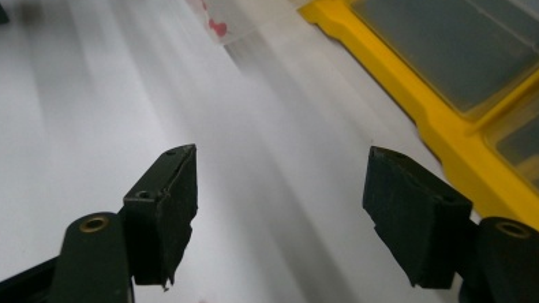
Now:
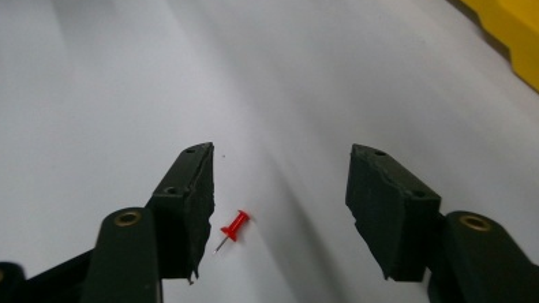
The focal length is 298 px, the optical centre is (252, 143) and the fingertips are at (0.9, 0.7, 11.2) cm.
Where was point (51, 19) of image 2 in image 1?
[31, 93]
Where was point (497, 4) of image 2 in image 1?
[427, 121]
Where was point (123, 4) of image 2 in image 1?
[101, 79]
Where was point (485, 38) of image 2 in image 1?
[423, 142]
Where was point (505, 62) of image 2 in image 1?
[439, 166]
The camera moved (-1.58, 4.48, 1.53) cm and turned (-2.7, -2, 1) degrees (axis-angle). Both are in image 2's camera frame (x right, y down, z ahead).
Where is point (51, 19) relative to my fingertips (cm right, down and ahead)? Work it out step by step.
Same point in image 1: (31, 93)
Lens distortion: small
Without the rotation = (31, 93) rotated by (2.7, 2, -1) degrees = (44, 84)
Parallax in y = 84 − 19 = 65 px
Pixels from centre = 84 − 143 = -59 px
Depth = (focal length × move down − pixels from centre × move ahead) ÷ parallax = (298 × 4.48 − (-59) × 1.53) ÷ 65 = (1335.04 − (-90.27)) ÷ 65 = 1425.31 ÷ 65 = 21.9 cm
Right of the camera ≈ -14.9 cm
Down from the camera ≈ -9.2 cm
From the fingertips = (right, down, depth) − fingertips = (-14.9, -9.2, 21.9) − (0.9, 0.7, 11.2) = (-15.8, -9.9, 10.7) cm
Between the fingers? no
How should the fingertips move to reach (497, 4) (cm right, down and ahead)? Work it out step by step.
Same point in image 1: (427, 121)
Lens distortion: small
Without the rotation = (427, 121) rotated by (2.7, 2, -1) degrees = (442, 103)
Parallax in y = 103 − 4 = 99 px
Pixels from centre = 103 − 143 = -40 px
Depth = (focal length × move down − pixels from centre × move ahead) ÷ parallax = (298 × 4.48 − (-40) × 1.53) ÷ 99 = (1335.04 − (-61.2)) ÷ 99 = 1396.24 ÷ 99 = 14.1 cm
Right of the camera = (x − centre x) × depth ÷ focal length = (497 − 252) × 14.1 ÷ 298 = 11.6 cm
Down from the camera = (y − centre y) × depth ÷ focal length = (4 − 143) × 14.1 ÷ 298 = -6.6 cm
From the fingertips = (right, down, depth) − fingertips = (11.6, -6.6, 14.1) − (0.9, 0.7, 11.2) = (10.7, -7.3, 2.9) cm
Between the fingers? no
